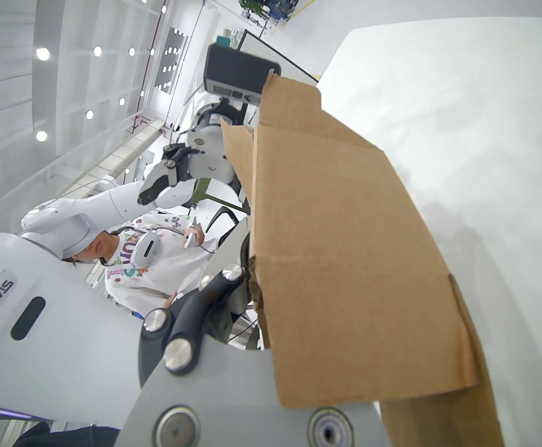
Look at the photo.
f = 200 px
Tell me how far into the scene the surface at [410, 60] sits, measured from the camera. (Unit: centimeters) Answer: Around 28.7 centimeters.
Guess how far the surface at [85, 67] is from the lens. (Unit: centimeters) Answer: Around 402.9 centimeters.
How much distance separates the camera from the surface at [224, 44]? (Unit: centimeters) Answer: Around 17.0 centimeters.
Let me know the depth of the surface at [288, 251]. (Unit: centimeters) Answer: Around 6.8 centimeters.
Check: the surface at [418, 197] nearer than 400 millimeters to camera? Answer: Yes.
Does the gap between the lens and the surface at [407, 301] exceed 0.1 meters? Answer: No.
